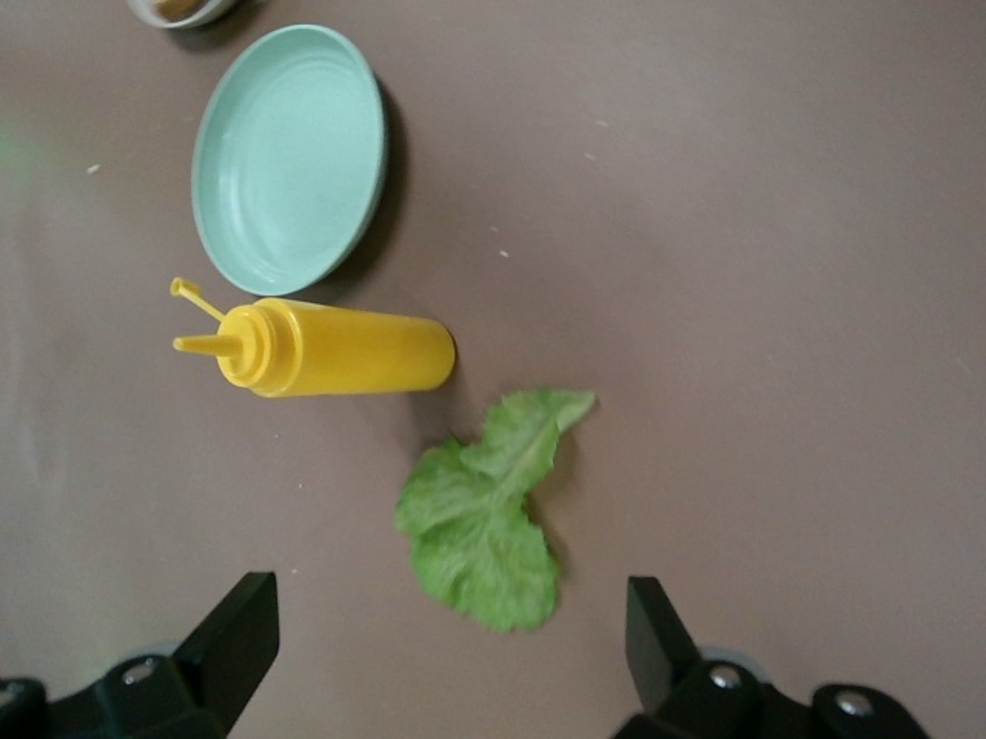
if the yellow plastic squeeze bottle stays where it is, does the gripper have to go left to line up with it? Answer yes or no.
yes
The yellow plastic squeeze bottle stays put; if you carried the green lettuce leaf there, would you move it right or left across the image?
left
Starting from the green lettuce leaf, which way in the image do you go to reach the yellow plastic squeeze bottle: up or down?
up
